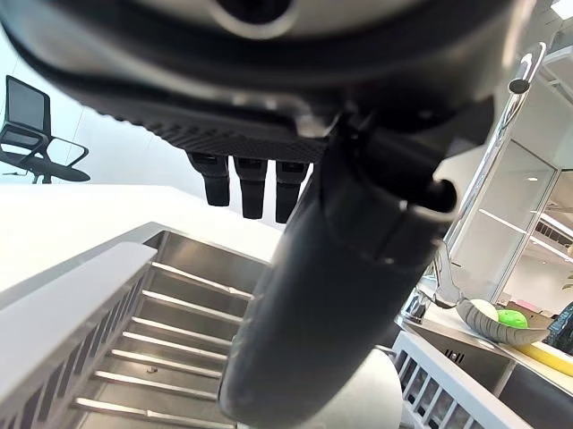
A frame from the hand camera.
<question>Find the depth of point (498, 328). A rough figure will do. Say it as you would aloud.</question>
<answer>six hundred thirty-three millimetres</answer>
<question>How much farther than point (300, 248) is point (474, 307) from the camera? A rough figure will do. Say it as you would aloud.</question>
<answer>six hundred fourteen millimetres</answer>
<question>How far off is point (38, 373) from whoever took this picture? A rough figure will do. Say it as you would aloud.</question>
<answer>one hundred thirteen millimetres</answer>
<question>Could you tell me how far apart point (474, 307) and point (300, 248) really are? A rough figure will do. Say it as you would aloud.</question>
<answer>seven hundred eighty-two millimetres</answer>
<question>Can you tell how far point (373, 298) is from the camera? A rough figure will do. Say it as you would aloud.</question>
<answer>fifty-eight millimetres</answer>
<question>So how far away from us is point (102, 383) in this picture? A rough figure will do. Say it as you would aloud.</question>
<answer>two hundred three millimetres</answer>
